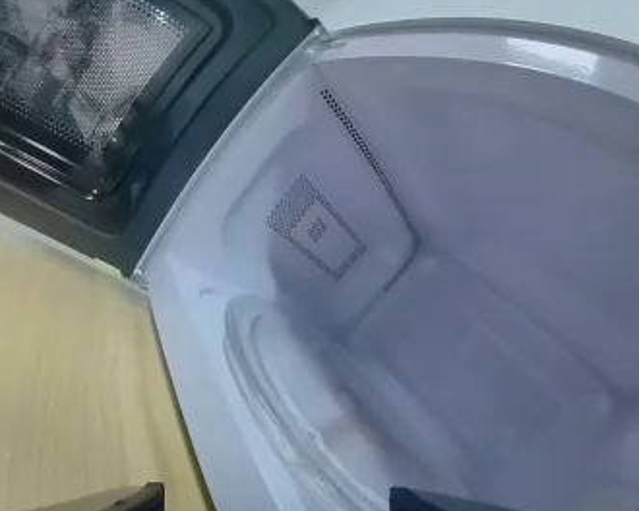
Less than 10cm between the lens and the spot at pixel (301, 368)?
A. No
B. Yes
A.

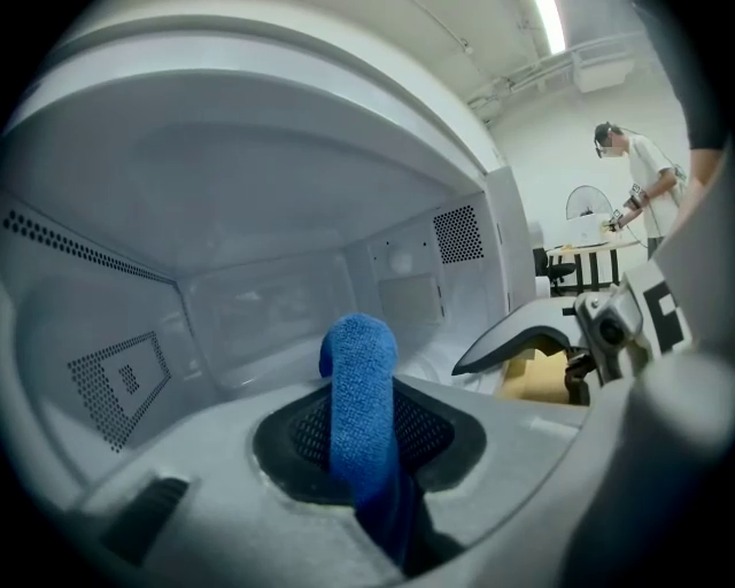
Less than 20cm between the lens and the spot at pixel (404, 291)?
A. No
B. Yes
A.

